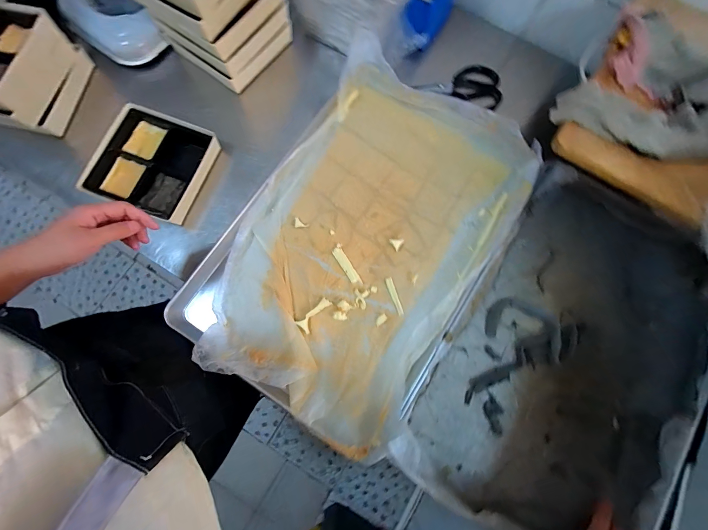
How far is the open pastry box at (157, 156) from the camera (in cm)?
54.1
